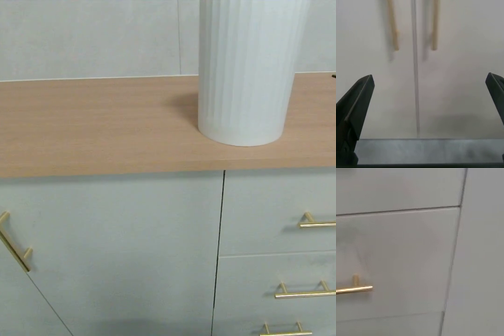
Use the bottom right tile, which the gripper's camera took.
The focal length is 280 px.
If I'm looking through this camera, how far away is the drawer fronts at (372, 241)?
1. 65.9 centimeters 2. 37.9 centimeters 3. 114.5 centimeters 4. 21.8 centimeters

2.

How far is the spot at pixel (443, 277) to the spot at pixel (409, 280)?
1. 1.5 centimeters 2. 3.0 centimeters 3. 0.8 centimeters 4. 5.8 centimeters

4.

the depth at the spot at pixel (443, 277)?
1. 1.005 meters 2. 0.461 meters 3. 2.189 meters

2.

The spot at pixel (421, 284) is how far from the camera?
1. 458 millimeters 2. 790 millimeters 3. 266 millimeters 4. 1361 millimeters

1.

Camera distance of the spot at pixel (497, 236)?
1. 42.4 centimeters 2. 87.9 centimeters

1.

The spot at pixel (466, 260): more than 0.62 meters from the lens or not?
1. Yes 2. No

2.

